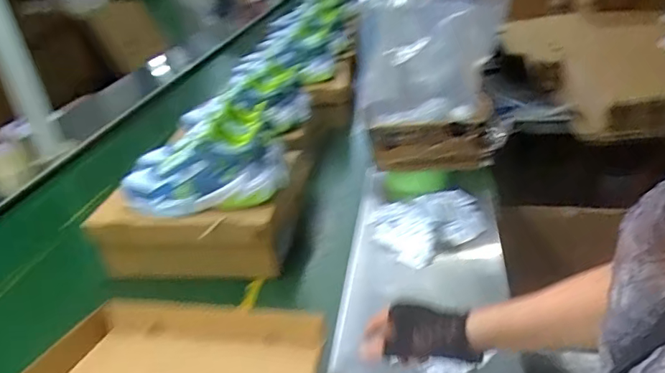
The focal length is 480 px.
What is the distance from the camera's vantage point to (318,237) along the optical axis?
2.985ft

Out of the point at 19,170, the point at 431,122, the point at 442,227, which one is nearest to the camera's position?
the point at 442,227

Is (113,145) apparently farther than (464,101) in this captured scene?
Yes

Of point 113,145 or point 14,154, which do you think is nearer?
point 14,154

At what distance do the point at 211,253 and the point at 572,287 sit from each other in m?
0.547

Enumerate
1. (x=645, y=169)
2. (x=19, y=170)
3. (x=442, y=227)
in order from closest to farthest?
(x=442, y=227)
(x=19, y=170)
(x=645, y=169)

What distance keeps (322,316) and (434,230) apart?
0.953ft

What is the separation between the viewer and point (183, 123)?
42.98 inches

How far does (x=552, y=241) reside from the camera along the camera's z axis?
3.621 ft

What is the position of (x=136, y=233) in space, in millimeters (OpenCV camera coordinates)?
(-325, 78, 796)

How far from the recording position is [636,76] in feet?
4.675

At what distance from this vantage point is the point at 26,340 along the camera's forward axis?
89.3cm

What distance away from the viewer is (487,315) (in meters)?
0.462

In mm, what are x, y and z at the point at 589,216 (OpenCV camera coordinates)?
(592, 69, 1109)

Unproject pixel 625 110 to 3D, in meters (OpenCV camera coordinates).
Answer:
(0.624, -0.163, 1.026)

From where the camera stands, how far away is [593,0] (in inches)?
79.33

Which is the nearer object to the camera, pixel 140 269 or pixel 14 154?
pixel 140 269

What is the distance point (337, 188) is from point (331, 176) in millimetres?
37

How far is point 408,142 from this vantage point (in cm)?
92.0

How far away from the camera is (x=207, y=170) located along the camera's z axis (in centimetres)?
76.0

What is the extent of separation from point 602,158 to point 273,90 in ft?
4.743

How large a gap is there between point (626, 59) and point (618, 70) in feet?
0.181

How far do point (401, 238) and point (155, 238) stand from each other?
40.9 cm
